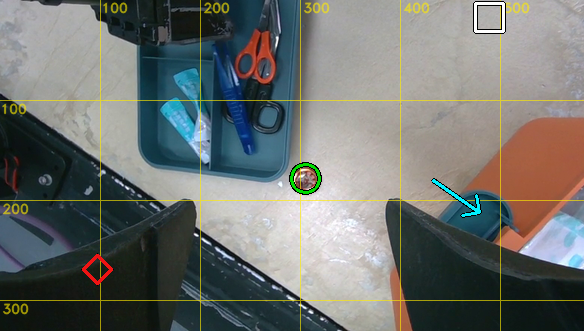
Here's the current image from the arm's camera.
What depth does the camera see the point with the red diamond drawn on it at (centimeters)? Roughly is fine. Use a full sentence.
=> Relative to the camera, the point with the red diamond drawn on it sits at a depth of 8 centimetres.
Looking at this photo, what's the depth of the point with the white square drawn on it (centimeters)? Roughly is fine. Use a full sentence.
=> The point with the white square drawn on it appears at a camera distance of 27 centimetres.
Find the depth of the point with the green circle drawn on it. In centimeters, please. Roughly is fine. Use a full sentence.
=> The camera depth at the point with the green circle drawn on it is 32 centimetres.
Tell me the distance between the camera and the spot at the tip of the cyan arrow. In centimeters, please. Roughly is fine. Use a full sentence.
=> The range from the camera to the spot at the tip of the cyan arrow is 20 centimetres.
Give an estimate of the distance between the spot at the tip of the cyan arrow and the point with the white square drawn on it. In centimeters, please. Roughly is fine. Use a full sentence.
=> The spot at the tip of the cyan arrow and the point with the white square drawn on it are 18 centimetres apart.
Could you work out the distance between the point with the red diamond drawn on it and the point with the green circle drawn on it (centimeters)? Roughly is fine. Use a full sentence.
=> Between the point with the red diamond drawn on it and the point with the green circle drawn on it, the distance is 26 centimetres.
